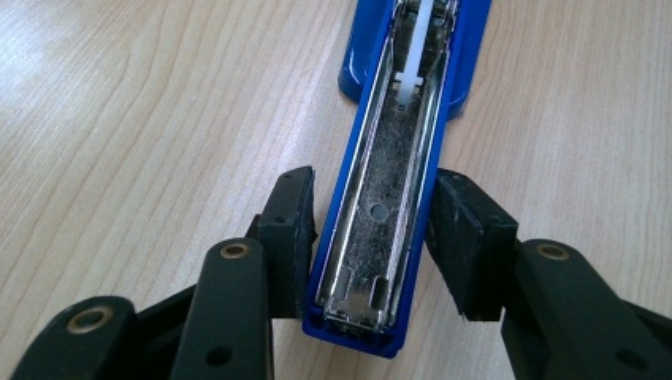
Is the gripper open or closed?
Partly open, with a gap between the jaws
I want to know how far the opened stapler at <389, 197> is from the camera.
0.093 meters
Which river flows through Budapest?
The Danube flows through Budapest.
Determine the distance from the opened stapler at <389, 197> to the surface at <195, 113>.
0.086 meters
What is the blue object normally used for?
It is normally used to fasten sheets of paper together with staples.
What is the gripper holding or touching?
The gripper's jaws are on either side of an opened blue stapler, appearing to touch it.
